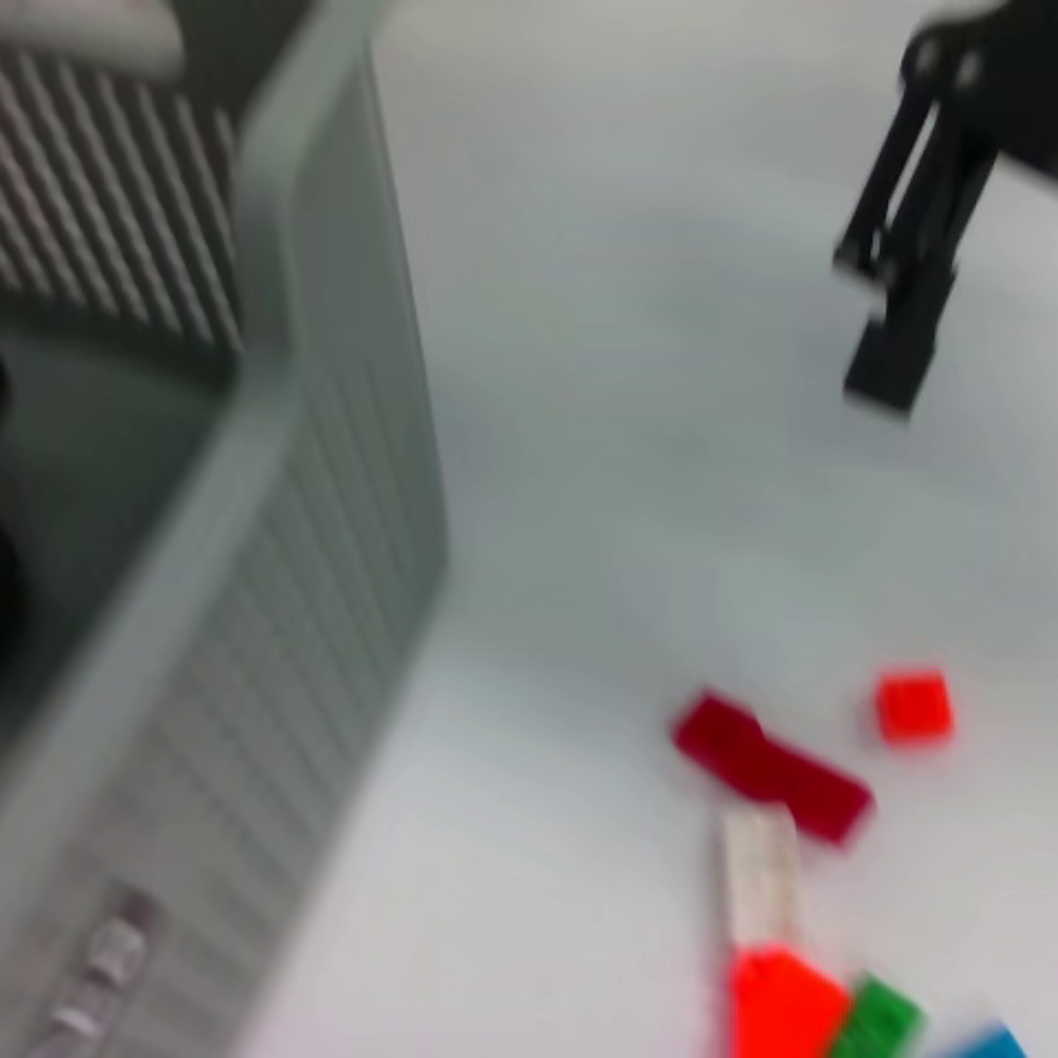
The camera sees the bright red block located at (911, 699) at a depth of 33 centimeters.
